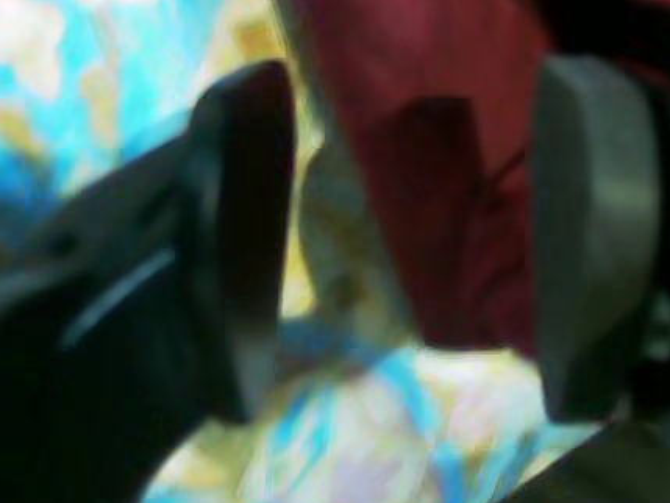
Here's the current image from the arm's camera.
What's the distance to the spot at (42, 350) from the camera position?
Approximately 3.0 inches.

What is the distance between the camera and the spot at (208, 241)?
Approximately 3.5 inches.

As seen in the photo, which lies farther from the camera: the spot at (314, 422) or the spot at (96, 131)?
The spot at (314, 422).

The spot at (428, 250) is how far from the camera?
Approximately 5.9 inches.

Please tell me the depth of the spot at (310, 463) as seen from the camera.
Approximately 7.0 inches.

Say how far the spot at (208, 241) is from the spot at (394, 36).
Approximately 2.7 inches.

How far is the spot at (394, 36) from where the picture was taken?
Approximately 5.6 inches.

